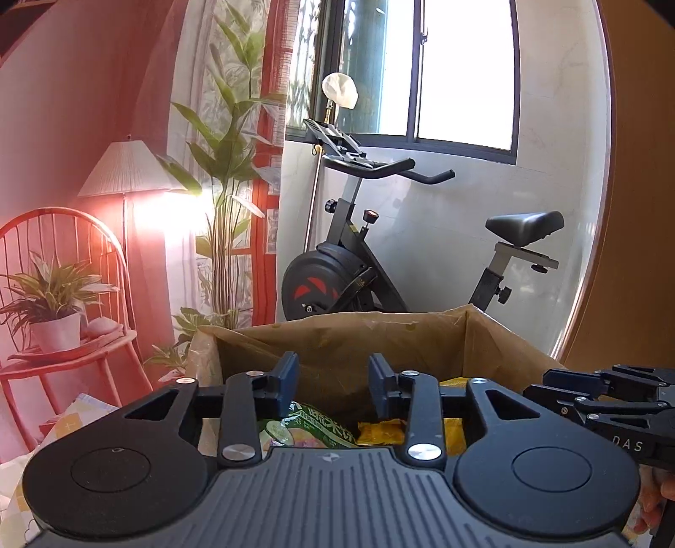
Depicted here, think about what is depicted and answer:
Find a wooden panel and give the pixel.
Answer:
[633, 211]

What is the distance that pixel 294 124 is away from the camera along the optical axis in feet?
4.774

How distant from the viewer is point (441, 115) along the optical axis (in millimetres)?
1264

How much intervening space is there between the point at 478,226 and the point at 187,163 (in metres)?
1.027

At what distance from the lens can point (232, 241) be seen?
90.1 centimetres

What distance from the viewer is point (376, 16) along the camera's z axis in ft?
4.298

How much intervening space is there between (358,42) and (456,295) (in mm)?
1528

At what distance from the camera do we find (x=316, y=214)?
5.152ft

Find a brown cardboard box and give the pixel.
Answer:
(338,337)

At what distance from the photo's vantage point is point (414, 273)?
4.472 feet

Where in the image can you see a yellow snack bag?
(384,432)

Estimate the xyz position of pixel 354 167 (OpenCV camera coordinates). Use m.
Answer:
(0.063, -0.334, 0.848)

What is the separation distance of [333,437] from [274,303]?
884 millimetres

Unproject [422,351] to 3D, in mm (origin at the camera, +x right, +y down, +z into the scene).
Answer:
(98, 71, 327)

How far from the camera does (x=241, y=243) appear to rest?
0.928m

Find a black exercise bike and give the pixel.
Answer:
[380,261]

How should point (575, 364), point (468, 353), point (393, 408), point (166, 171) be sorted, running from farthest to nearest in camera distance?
point (166, 171), point (575, 364), point (468, 353), point (393, 408)

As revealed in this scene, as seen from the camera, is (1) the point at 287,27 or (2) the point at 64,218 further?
(1) the point at 287,27

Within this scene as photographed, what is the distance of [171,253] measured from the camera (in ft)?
2.468

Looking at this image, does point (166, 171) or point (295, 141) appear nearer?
point (166, 171)

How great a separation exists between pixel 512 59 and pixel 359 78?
2.860 feet

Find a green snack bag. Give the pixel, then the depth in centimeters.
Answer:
(304, 430), 22.3 centimeters
